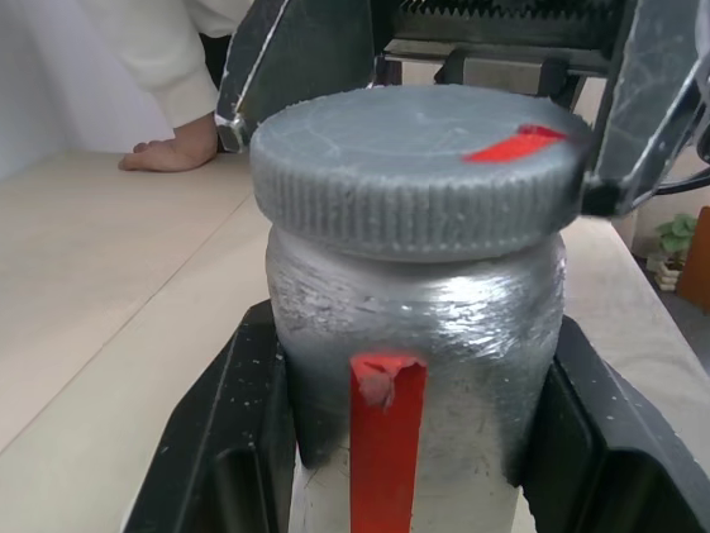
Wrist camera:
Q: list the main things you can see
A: Capped metallic container, black gripper parts, pale table, person's hand, plant
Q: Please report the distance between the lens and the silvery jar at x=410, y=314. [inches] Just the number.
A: 2
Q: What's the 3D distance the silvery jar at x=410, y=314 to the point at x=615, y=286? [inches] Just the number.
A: 14
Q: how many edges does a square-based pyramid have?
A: A square-based pyramid has 8 edges.
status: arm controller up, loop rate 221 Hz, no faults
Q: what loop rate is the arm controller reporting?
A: The arm controller is reporting a loop rate of 221 Hz.
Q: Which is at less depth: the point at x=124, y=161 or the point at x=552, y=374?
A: point at x=552, y=374
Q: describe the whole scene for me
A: A silvery container with a ribbed grey cap and red marks sits between dark gripper parts, close to the camera. Behind it is a long pale tabletop with a person's hand resting on it at the left. A green plant is visible near the right edge.
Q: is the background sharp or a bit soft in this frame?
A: A bit soft
